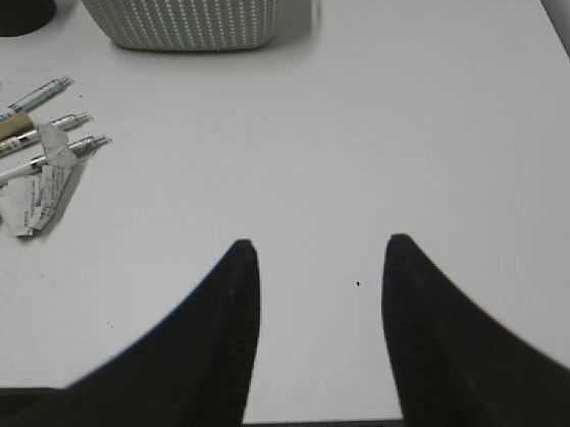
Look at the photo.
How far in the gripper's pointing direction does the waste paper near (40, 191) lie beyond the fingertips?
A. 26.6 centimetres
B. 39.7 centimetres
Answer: A
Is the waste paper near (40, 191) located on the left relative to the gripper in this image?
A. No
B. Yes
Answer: B
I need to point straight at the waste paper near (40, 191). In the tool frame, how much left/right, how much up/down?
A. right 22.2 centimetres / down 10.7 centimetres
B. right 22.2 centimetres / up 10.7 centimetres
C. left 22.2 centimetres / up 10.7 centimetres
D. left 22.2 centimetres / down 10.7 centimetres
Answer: D
